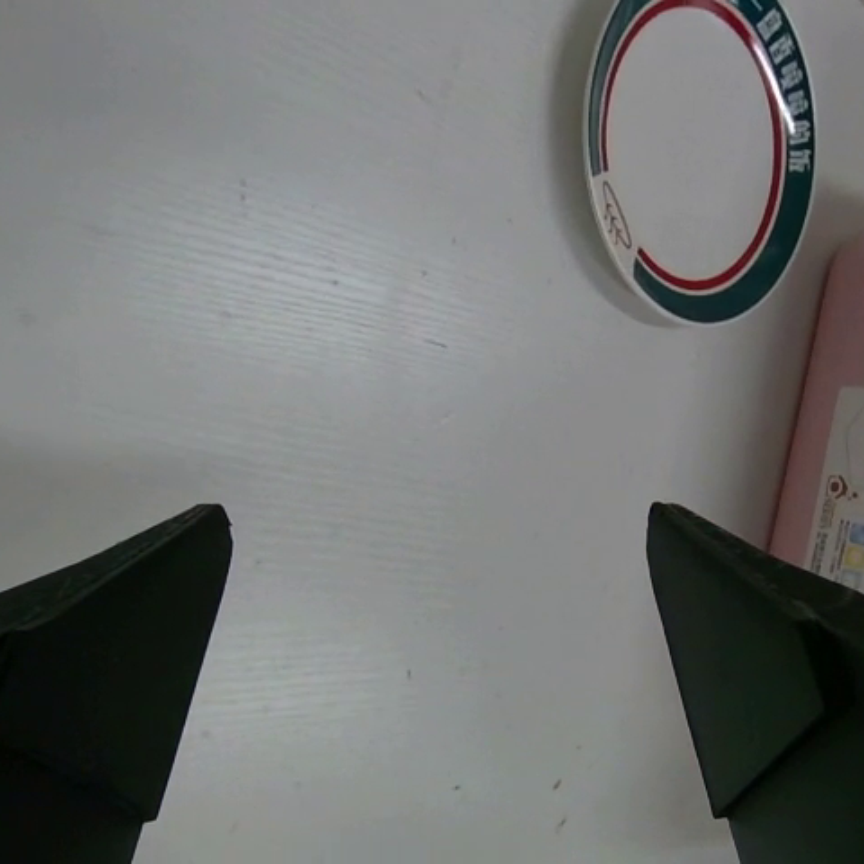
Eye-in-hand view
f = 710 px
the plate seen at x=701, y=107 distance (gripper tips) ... 0.307 metres
